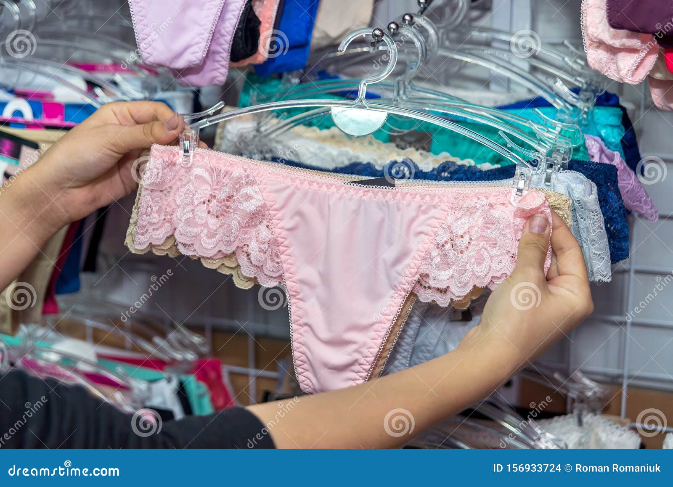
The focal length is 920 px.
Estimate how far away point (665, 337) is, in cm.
85.6
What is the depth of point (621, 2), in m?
0.600
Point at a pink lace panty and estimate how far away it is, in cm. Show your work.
Pixel: (332, 247)
Opposite edges: (133, 213), (547, 267)
Size in the image = sqrt((547 - 133)^2 + (267 - 213)^2) = 418 px
Real size ≈ 30.2 cm
Depth = focal length * real size / size in the image = 920 * 30.2 / 418 = 66.5 cm
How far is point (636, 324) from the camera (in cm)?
86.2
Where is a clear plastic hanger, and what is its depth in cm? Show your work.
Pixel: (360, 115)
Opposite edges: (190, 125), (530, 166)
Size in the image = sqrt((530 - 190)^2 + (166 - 125)^2) = 342 px
Real size ≈ 24.4 cm
Depth = focal length * real size / size in the image = 920 * 24.4 / 342 = 65.6 cm
